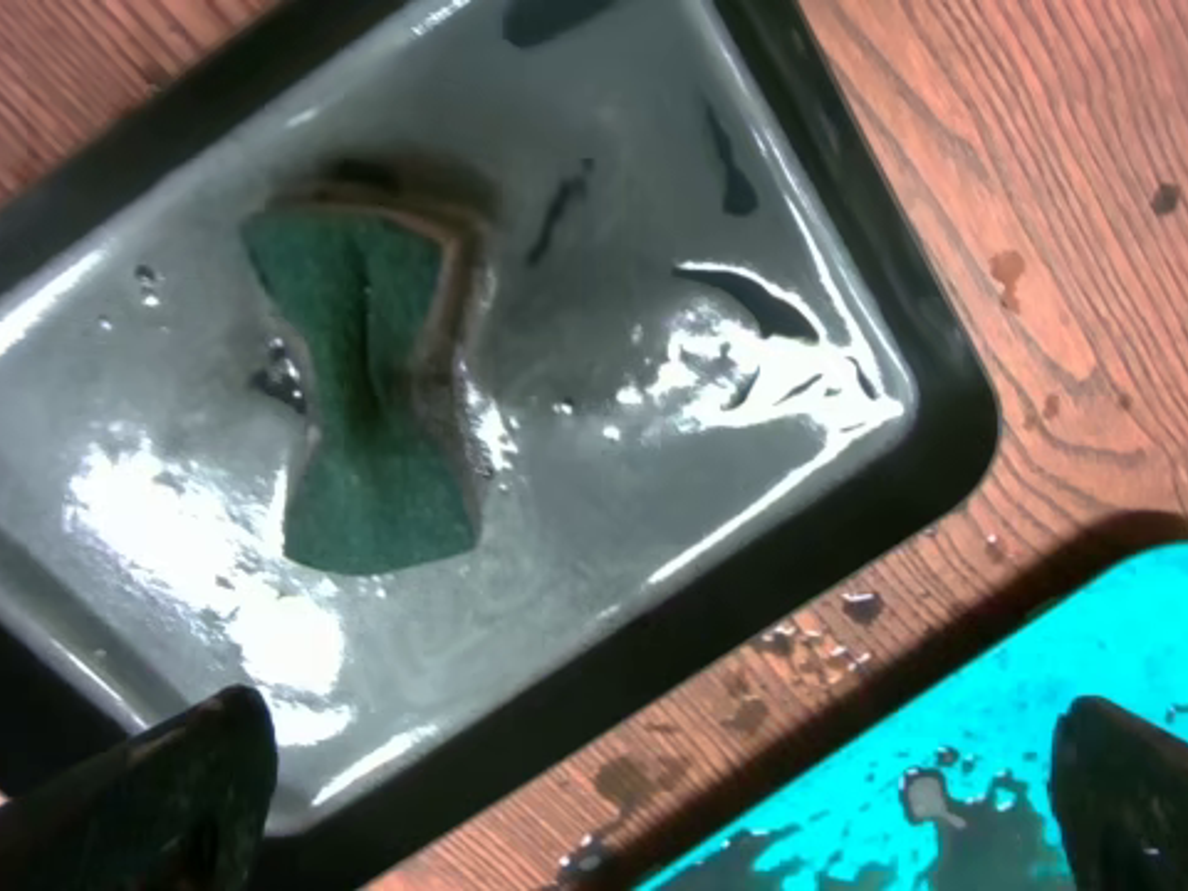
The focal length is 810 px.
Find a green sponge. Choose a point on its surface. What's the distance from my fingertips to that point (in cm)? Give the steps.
Where the fingertips would meet: pixel (654, 732), depth: about 9.5 cm
Green sponge: pixel (350, 261), depth: about 18.1 cm
Forward = object depth - fingertip depth = 18.1 - 9.5 = 8.6 cm
Right of the fingertips: about -6.9 cm
Down from the fingertips: about -7.6 cm
Total distance = sqrt(forward^2 + right^2 + down^2) = sqrt(8.6^2 + (-6.9)^2 + (-7.6)^2) = 13.4 cm
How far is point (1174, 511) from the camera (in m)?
0.277
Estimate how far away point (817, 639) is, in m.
0.272
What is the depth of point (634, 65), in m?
0.205
